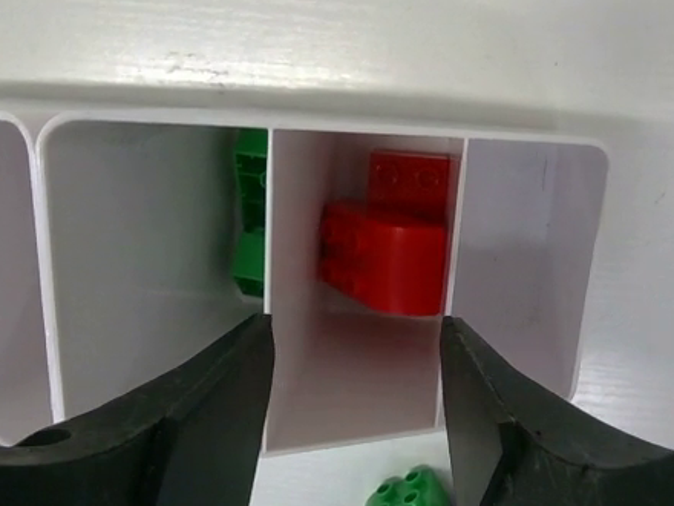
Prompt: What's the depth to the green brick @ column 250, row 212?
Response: about 26.1 centimetres

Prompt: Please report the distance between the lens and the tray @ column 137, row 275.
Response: about 18.5 centimetres

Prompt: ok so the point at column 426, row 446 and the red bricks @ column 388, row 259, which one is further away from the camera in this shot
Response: the point at column 426, row 446

